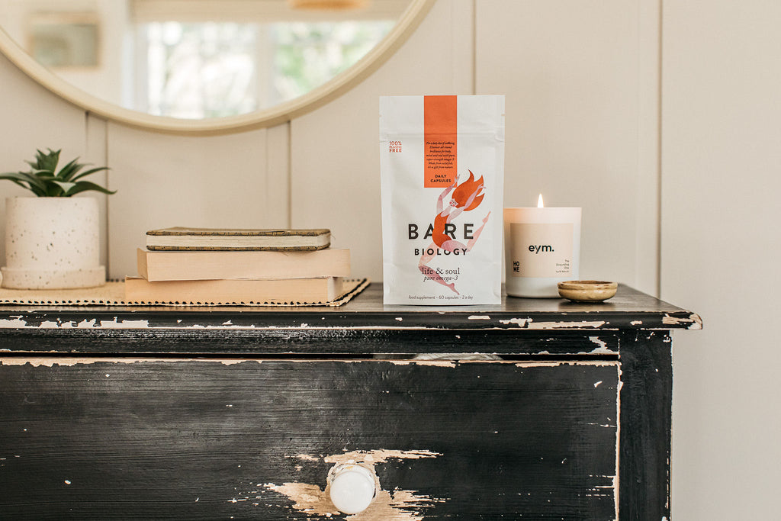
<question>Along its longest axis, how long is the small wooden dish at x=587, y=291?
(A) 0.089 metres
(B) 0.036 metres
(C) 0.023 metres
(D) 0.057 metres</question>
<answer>D</answer>
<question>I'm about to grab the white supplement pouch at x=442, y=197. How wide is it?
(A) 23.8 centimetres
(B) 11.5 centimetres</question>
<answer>B</answer>
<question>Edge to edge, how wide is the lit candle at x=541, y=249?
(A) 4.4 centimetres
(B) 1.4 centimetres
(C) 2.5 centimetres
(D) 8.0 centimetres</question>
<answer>D</answer>
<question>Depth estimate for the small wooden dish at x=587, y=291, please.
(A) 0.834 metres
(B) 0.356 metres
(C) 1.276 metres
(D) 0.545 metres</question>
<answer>A</answer>
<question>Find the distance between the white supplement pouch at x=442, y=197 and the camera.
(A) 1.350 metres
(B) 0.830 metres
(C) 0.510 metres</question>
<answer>B</answer>
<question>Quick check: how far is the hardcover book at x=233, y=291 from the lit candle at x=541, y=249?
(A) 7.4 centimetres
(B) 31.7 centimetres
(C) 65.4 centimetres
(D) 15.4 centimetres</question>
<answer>B</answer>
